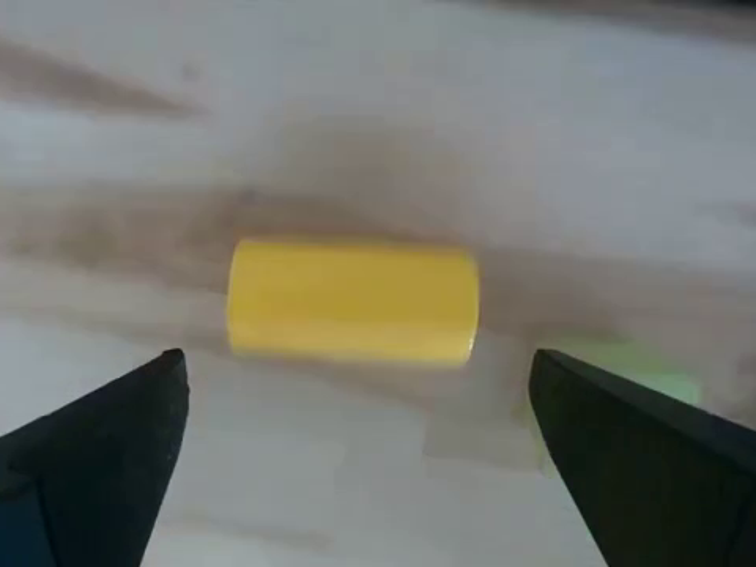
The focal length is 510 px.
(1) In the eye-in-hand camera, how far vertically is the short yellow block at (353,300) from the gripper's approach line?
Solution: Up 0.4 in
(2) How far must the end effector move forward until its tips are level with the short yellow block at (353,300)?
Solution: 0.7 in
